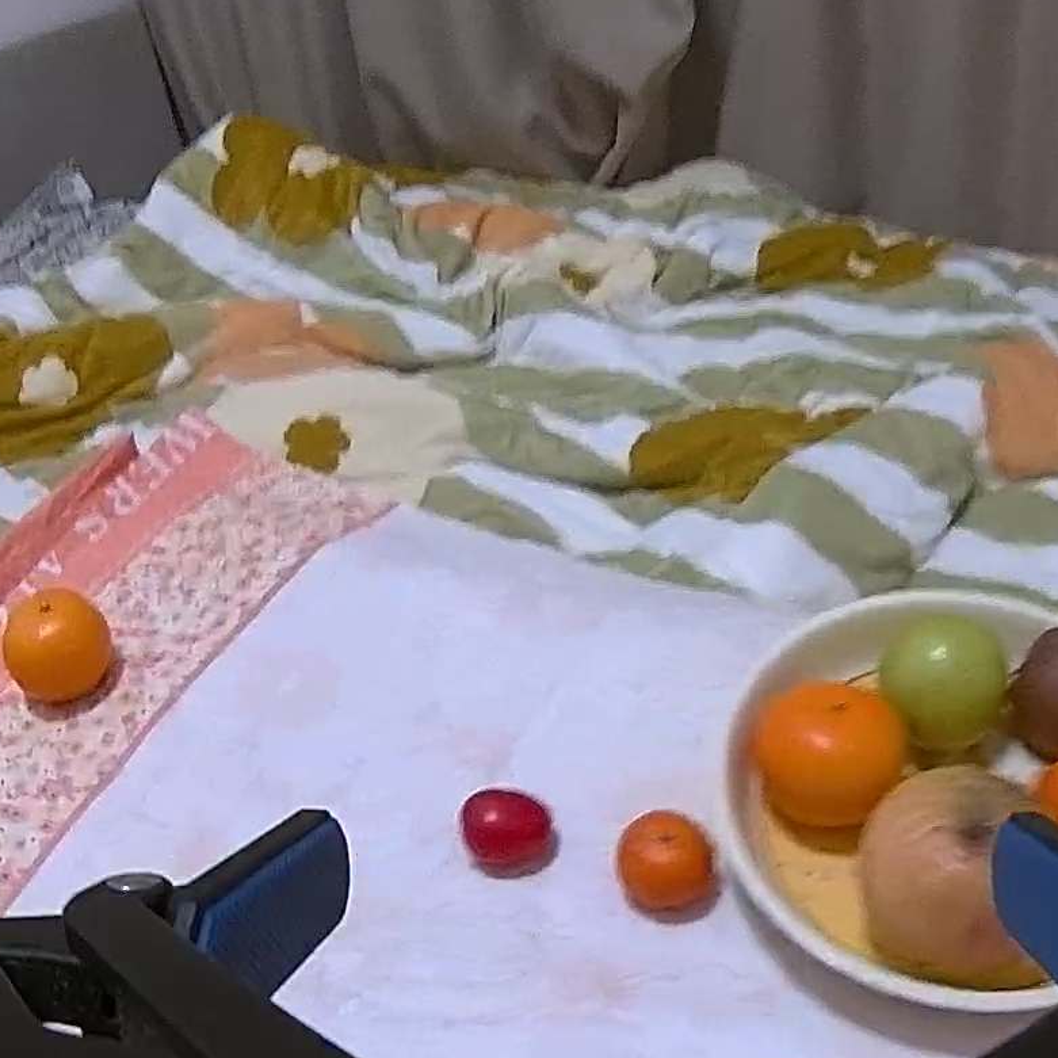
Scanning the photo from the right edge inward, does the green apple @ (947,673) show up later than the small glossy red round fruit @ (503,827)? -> no
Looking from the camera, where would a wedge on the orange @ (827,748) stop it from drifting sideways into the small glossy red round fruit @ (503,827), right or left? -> left
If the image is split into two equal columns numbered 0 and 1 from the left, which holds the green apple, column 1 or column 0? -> column 1
